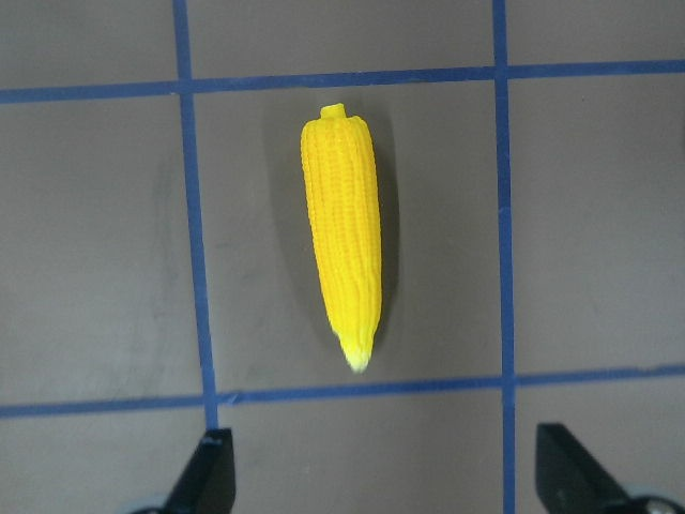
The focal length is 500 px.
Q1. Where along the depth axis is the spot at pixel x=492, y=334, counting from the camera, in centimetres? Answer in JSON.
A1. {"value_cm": 39.2}

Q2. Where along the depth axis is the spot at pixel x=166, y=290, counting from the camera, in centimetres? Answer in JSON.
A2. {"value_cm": 38.0}

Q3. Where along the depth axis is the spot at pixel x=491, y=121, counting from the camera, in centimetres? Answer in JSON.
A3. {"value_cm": 37.4}

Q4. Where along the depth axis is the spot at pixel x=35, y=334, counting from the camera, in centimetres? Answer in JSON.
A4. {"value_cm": 37.9}

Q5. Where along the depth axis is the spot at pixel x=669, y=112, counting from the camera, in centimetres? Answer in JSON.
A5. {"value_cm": 37.8}

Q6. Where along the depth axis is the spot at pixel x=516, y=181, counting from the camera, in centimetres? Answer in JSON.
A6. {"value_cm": 38.0}

